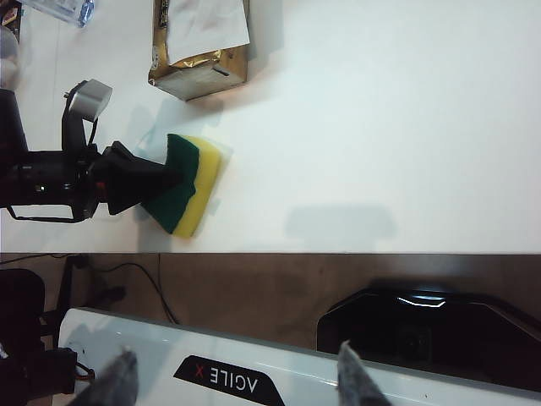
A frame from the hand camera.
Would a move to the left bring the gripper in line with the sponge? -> Yes.
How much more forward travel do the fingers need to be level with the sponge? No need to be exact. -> 29 centimetres.
